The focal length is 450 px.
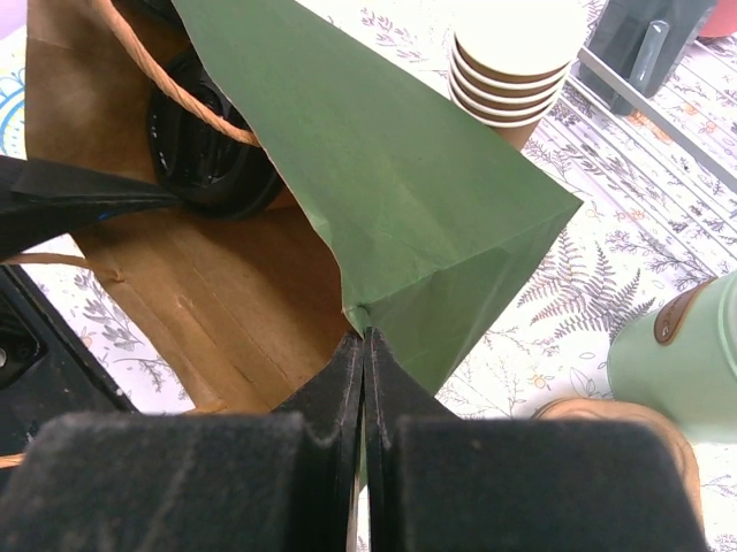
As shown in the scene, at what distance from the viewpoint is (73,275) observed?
16.64 inches

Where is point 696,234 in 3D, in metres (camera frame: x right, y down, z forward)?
(0.291, -0.042, 0.398)

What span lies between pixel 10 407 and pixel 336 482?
1.512 ft

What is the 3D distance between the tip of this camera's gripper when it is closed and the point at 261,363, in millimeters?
89

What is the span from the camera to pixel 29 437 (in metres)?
0.374

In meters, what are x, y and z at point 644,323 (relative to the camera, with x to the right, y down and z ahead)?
(0.201, 0.031, 0.327)

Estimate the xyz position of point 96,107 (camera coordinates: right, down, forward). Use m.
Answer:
(-0.125, -0.079, 0.204)

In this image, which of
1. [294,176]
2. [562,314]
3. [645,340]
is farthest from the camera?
[562,314]

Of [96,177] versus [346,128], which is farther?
[96,177]

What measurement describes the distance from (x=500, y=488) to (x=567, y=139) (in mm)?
472

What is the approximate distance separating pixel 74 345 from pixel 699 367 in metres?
0.475

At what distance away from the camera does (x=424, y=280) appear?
15.2 cm

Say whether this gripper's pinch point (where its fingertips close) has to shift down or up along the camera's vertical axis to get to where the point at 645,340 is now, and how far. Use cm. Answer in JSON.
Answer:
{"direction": "down", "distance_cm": 2.3}

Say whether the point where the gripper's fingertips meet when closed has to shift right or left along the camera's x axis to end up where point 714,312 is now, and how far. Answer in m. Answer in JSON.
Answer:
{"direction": "right", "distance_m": 0.191}

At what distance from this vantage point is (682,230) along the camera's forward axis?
1.311 ft

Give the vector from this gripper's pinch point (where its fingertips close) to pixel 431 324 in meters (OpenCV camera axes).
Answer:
(0.024, -0.003, 0.017)

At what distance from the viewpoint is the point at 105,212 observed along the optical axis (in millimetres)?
177

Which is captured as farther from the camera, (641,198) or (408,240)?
(641,198)

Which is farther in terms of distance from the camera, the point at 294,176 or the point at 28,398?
the point at 28,398

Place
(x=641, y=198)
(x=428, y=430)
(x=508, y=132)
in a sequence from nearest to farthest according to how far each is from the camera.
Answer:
(x=428, y=430)
(x=508, y=132)
(x=641, y=198)

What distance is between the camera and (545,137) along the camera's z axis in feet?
1.444

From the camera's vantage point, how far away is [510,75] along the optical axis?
0.295 m

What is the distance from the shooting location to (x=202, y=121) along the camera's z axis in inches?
8.05

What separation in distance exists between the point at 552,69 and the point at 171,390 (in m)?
0.379

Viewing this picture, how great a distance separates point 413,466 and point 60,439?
0.085 ft

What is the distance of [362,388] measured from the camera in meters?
0.099

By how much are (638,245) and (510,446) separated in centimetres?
43.3
